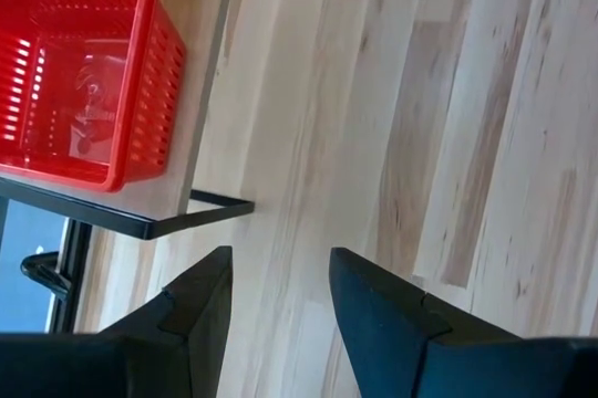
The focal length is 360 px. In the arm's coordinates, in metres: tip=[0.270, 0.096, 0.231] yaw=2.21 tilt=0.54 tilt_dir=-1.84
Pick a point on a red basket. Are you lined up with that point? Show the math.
Red basket: pixel (59, 71)
Spot straight below the gripper: (357, 239)
Offset right in the image ~ -0.199 m
Offset up in the image ~ 0.129 m
Image right, in the arm's axes = (cos(yaw), sin(yaw)) = (cos(2.21), sin(2.21)) = (-0.597, 0.803)
Image up, in the arm's axes = (-sin(yaw), cos(yaw)) = (-0.803, -0.597)
Move = offset right * image right + offset up * image up = -0.199 * (-0.597, 0.803) + 0.129 * (-0.803, -0.597) = (0.015, -0.237) m
Goal = tip + move = (0.270, 0.096) + (0.015, -0.237) = (0.285, -0.141) m
Length of the move = sqrt(0.015**2 + (-0.237)**2) = 0.237 m
Lined up (within 0.02 m)? 0.237 >= 0.02, so no
